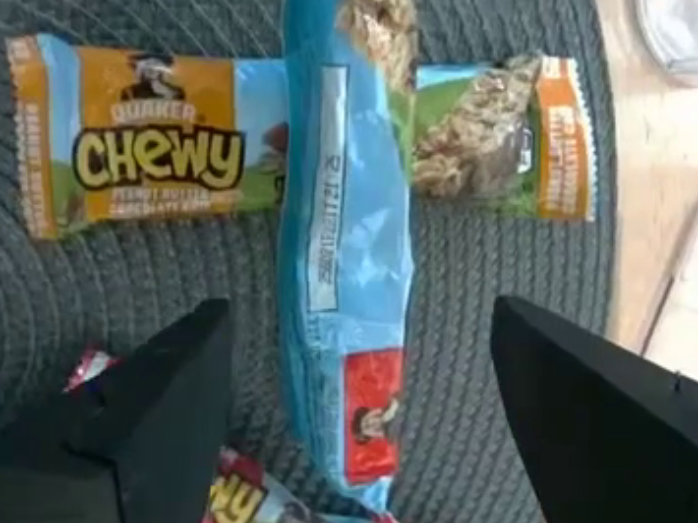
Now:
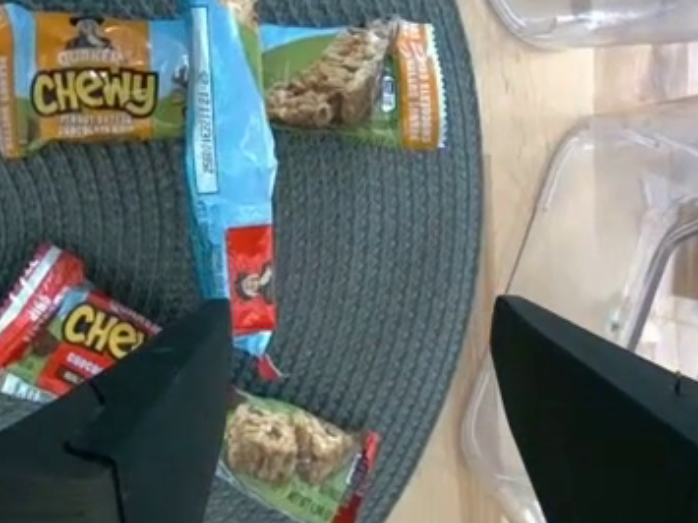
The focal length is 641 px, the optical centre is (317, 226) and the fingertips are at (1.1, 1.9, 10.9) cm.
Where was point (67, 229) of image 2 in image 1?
[115, 325]
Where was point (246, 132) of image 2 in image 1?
[380, 232]
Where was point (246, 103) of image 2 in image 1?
[386, 195]
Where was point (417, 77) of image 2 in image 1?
[562, 131]
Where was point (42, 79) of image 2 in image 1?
[88, 139]
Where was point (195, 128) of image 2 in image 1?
[313, 225]
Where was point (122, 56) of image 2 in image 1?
[198, 110]
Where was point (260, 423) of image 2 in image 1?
out of view
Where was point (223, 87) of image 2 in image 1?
[358, 175]
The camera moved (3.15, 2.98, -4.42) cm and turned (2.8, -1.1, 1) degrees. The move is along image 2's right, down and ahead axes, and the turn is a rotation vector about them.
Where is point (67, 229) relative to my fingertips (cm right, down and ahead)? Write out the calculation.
Same point in image 1: (115, 325)
Lens distortion: small
Corrected for the turn = (115, 325) rotated by (-2.8, 1.1, -1) degrees = (129, 360)
Parallax in y = 360 - 229 = 131 px
Pixels from centre = 360 - 226 = 134 px
Depth = (focal length * move down - pixels from centre * move ahead) / parallax = (641 * 2.98 - 134 * (-4.42)) / 131 = (1910.18 - (-592.28)) / 131 = 2502.46 / 131 = 19.1 cm
Right of the camera = (x - centre x) * depth / focal length = (67 - 317) * 19.1 / 641 = -7.4 cm
Down from the camera = (y - centre y) * depth / focal length = (229 - 226) * 19.1 / 641 = 0.1 cm
Offset = (right, down, depth) - fingertips = (-7.4, 0.1, 19.1) - (1.1, 1.9, 10.9) = (-8.5, -1.8, 8.2) cm
Between the fingers? no
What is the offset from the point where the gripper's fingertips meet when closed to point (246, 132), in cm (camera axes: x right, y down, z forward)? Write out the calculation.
Same point in image 1: (380, 232)
Lens distortion: small
Corrected for the turn = (380, 232) rotated by (-2.8, 1.1, -1) degrees = (393, 262)
Parallax in x = 393 - 246 = 147 px
Pixels from centre = 393 - 317 = 76 px
Depth = (focal length * move right - pixels from centre * move ahead) / parallax = (641 * 3.15 - 76 * (-4.42)) / 147 = (2019.15 - (-335.92)) / 147 = 2355.07 / 147 = 16.0 cm
Right of the camera = (x - centre x) * depth / focal length = (246 - 317) * 16.0 / 641 = -1.8 cm
Down from the camera = (y - centre y) * depth / focal length = (132 - 226) * 16.0 / 641 = -2.3 cm
Offset = (right, down, depth) - fingertips = (-1.8, -2.3, 16.0) - (1.1, 1.9, 10.9) = (-2.9, -4.2, 5.1) cm
Between the fingers? no
